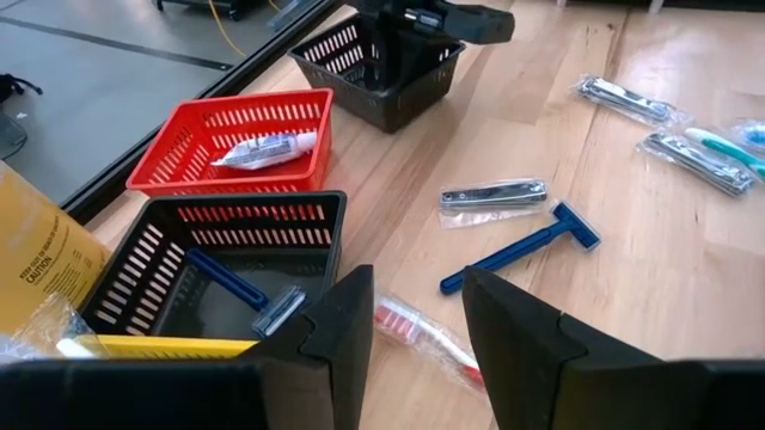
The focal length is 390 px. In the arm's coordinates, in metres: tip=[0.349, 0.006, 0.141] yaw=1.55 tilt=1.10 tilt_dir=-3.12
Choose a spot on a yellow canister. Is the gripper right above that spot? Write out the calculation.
Yellow canister: pixel (43, 258)
Going straight down, the gripper lands: below the picture
Offset right in the picture ≈ -0.226 m
Offset up in the picture ≈ 0.081 m
Picture right, in the arm's axes = (cos(yaw), sin(yaw)) = (cos(1.55), sin(1.55)) = (0.021, 1.000)
Picture up, in the arm's axes = (-sin(yaw), cos(yaw)) = (-1.000, 0.021)
Move = offset right × picture right + offset up × picture up = -0.226 × (0.021, 1.000) + 0.081 × (-1.000, 0.021) = (-0.086, -0.224) m
New position = tip + move = (0.349, 0.006) + (-0.086, -0.224) = (0.263, -0.218) m
Distance to move = √((-0.086)² + (-0.224)²) = 0.240 m
Lined up (within 0.02 m)? 0.240 ≥ 0.02, so no
